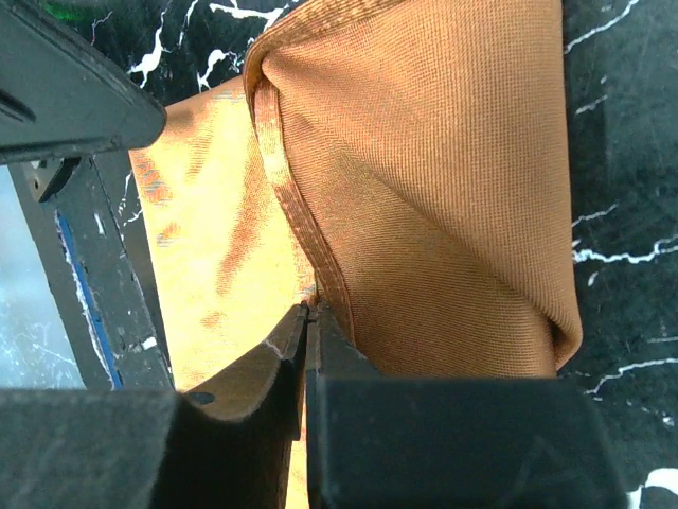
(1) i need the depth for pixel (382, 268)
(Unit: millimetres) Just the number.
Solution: 124
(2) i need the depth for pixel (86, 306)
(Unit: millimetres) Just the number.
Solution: 288
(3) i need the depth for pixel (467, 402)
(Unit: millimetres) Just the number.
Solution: 33
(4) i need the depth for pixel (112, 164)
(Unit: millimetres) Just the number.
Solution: 230
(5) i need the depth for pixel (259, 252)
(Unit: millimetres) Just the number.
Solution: 162
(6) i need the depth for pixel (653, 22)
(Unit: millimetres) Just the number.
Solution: 87
